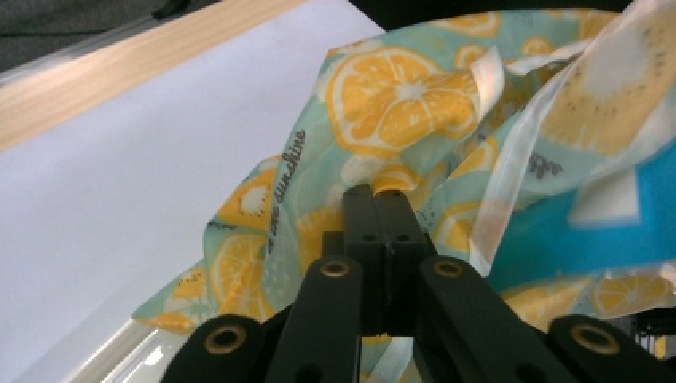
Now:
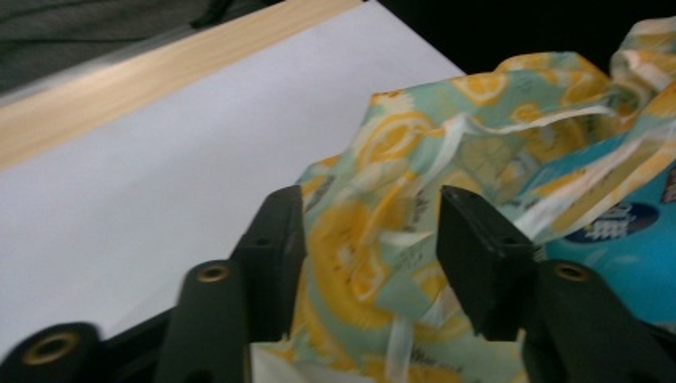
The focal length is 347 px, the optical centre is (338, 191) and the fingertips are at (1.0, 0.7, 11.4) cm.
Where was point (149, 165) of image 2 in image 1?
[103, 167]
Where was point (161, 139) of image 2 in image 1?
[115, 140]
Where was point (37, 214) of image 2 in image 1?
out of view
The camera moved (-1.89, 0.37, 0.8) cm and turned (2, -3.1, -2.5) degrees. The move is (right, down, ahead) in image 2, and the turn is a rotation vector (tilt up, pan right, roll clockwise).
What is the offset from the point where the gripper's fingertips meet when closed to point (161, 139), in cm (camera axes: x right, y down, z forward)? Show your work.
Match in image 1: (115, 140)
Lens distortion: small, but the parallax is too slight for a reliable depth
Depth by eye ≈ 30.2 cm
Right of the camera = (x − centre x) × depth ÷ focal length = (161 − 338) × 30.2 ÷ 347 = -15.4 cm
Down from the camera = (y − centre y) × depth ÷ focal length = (139 − 191) × 30.2 ÷ 347 = -4.5 cm
Offset = (right, down, depth) − fingertips = (-15.4, -4.5, 30.2) − (1.0, 0.7, 11.4) = (-16.4, -5.2, 18.8) cm
Between the fingers? no
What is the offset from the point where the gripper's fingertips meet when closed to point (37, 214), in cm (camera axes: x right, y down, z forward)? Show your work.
Match in image 1: out of view, so can't triangulate
Depth by eye ≈ 24.8 cm
Right of the camera ≈ -21.7 cm
Down from the camera ≈ 1.6 cm
Offset = (right, down, depth) − fingertips = (-21.7, 1.6, 24.8) − (1.0, 0.7, 11.4) = (-22.7, 0.9, 13.4) cm
Between the fingers? no
